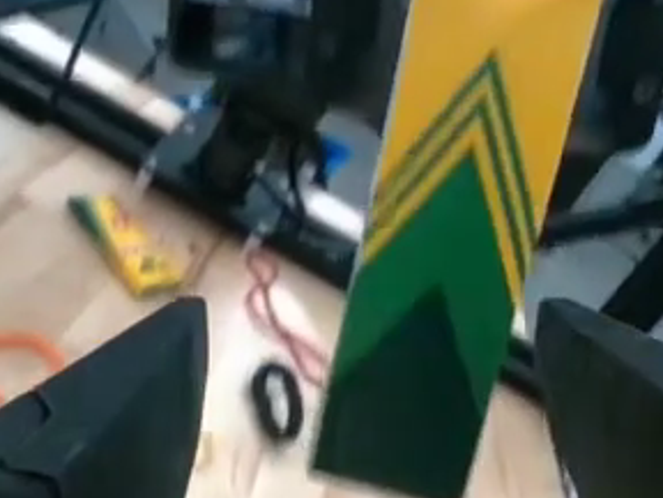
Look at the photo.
Which one is more distant from the lens: the surface at x=275, y=469 or the surface at x=199, y=169?
(A) the surface at x=199, y=169
(B) the surface at x=275, y=469
A
What's the camera's distance to the surface at x=109, y=206?
(A) 38.7 cm
(B) 55.1 cm
B
Depth estimate for the surface at x=537, y=134, please.
(A) 35.9 cm
(B) 24.5 cm
(C) 16.7 cm
(D) 11.3 cm
D
What distance is the surface at x=636, y=360 from the camera at?
(A) 8.3 cm
(B) 4.1 cm
A
